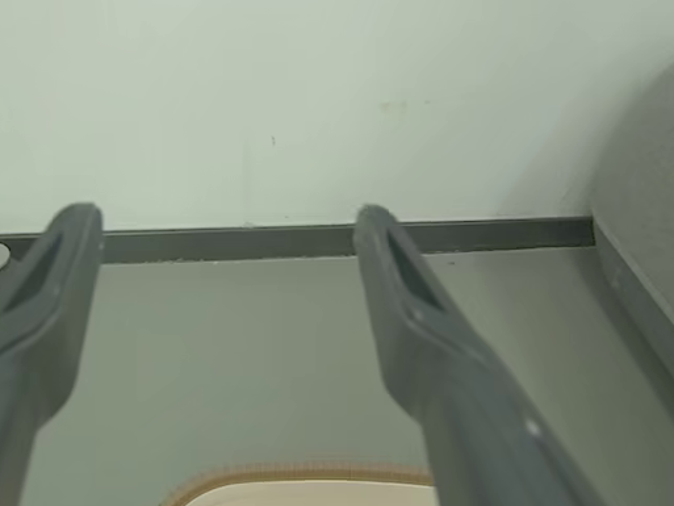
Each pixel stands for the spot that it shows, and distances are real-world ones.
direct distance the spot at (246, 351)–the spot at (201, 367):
2.1 inches
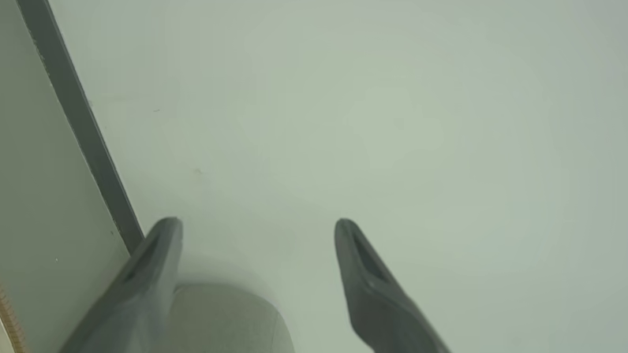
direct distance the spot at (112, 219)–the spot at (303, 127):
16.7 inches
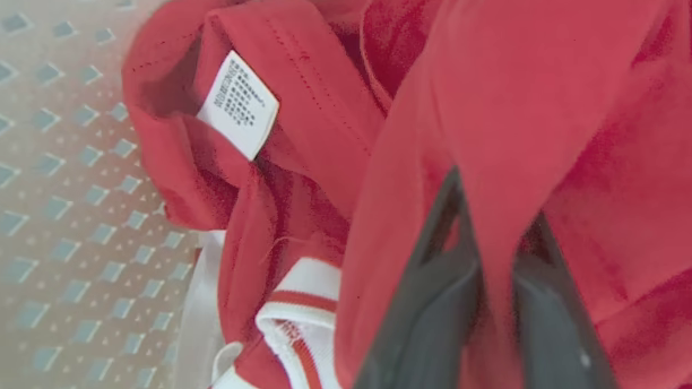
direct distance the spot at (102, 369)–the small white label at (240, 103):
3.7 inches
